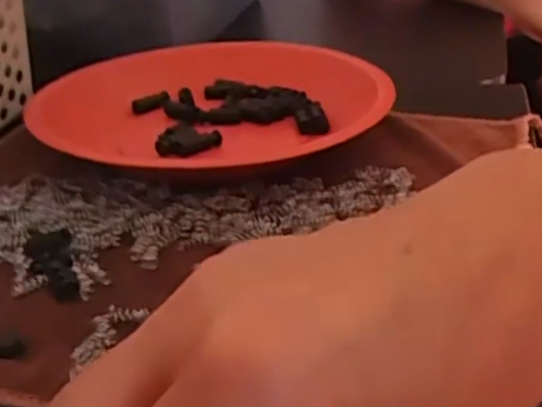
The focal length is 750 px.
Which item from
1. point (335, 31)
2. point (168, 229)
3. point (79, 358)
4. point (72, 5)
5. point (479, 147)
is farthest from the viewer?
point (335, 31)

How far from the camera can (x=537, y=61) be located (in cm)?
90.1

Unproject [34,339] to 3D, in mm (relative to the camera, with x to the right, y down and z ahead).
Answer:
(-87, 50, 276)

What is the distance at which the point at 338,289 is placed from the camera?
0.153 meters

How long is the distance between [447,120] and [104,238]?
20.7 centimetres

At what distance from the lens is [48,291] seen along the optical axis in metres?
0.301

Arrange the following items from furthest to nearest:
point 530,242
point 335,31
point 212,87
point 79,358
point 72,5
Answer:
point 335,31 > point 72,5 > point 212,87 > point 79,358 > point 530,242

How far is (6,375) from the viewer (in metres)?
0.254

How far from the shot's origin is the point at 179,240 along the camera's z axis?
0.330m

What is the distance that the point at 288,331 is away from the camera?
145 mm

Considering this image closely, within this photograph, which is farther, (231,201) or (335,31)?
(335,31)

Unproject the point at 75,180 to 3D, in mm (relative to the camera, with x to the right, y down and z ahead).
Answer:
(-102, -12, 393)

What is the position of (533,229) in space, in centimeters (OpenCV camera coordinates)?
(5.9, 0.6, 16.9)

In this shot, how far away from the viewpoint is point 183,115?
457mm

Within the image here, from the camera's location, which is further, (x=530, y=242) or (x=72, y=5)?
(x=72, y=5)

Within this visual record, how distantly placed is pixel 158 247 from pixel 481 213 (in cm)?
18.4

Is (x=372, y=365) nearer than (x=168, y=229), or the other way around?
(x=372, y=365)

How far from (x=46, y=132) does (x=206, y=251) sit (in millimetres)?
114

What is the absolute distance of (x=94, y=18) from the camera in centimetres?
60.3

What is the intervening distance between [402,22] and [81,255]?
0.678m

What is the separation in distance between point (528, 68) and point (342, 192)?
2.082ft

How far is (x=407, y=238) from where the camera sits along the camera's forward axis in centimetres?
16.5
